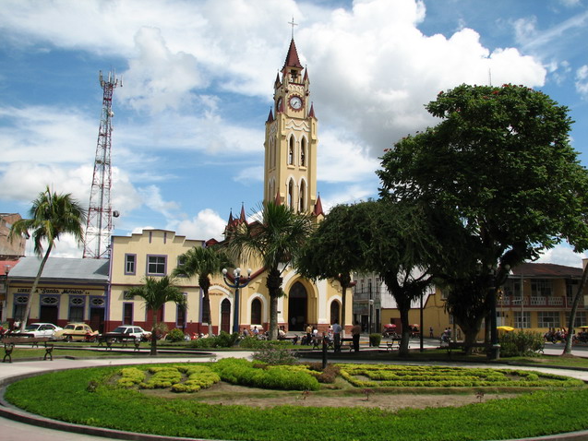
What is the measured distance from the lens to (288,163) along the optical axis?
70.7 meters

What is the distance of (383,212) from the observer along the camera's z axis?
2386 cm

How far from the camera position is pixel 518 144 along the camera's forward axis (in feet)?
77.0

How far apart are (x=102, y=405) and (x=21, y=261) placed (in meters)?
40.1

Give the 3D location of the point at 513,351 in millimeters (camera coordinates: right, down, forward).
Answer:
(8987, 5380, 23930)

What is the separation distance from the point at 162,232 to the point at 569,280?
121 feet

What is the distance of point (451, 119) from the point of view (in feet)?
81.4

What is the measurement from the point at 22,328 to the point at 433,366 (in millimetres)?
23951

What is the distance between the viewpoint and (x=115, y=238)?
4532 centimetres

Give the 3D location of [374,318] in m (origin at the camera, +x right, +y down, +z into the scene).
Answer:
(10.06, 12.32, 73.30)

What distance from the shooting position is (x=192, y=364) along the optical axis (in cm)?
1602

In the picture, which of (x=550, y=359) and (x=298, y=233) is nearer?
(x=550, y=359)

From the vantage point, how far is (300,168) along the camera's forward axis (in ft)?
232

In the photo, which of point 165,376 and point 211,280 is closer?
point 165,376

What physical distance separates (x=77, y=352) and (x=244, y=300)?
91.3 feet

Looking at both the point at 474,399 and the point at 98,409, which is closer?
the point at 98,409

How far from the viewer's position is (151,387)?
39.7ft

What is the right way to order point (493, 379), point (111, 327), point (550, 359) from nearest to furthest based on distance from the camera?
point (493, 379) → point (550, 359) → point (111, 327)

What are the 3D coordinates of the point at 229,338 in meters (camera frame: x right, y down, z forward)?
(-3.06, 5.57, 27.71)

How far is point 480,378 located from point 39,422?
10045 millimetres

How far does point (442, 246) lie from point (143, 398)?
1548cm

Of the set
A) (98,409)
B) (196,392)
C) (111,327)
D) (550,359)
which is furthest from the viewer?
(111,327)

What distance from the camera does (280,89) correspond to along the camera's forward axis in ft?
248
